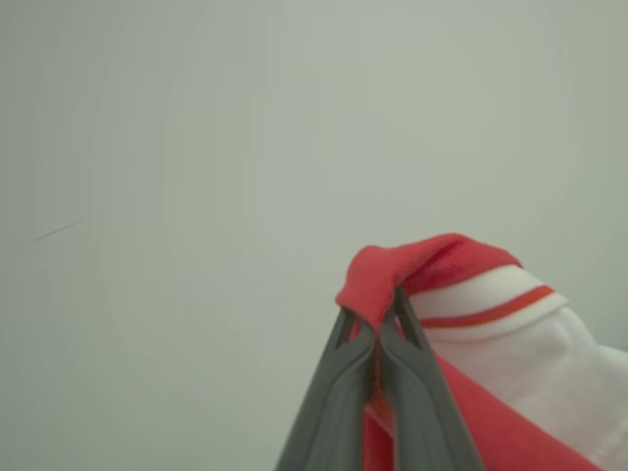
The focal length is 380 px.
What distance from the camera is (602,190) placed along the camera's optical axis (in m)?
0.736

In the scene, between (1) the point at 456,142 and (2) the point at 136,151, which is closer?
(2) the point at 136,151

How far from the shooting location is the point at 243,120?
61.9 cm

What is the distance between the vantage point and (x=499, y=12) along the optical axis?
0.706 m

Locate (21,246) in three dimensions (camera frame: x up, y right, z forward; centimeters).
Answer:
(-1.6, -38.0, 55.4)

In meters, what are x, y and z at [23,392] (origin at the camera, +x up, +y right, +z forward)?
(-0.208, -0.381, 0.538)

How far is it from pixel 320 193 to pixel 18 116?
0.413 meters

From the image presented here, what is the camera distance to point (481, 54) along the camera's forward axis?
699 millimetres

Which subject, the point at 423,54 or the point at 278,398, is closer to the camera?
the point at 278,398

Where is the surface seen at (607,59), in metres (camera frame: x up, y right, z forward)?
(0.404, 0.654, 0.760)

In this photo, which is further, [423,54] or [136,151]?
[423,54]

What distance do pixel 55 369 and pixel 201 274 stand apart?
0.223 metres

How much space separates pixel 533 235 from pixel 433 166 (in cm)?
25.7

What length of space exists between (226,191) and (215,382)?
0.287m

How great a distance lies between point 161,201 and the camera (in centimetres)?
58.8

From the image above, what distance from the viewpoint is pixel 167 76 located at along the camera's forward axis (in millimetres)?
605

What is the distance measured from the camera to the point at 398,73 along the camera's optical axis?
2.190 feet

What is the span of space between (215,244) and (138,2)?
365mm

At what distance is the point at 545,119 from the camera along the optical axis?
2.359ft

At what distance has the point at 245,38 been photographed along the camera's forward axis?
0.629 m

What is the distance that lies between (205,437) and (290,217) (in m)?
0.354
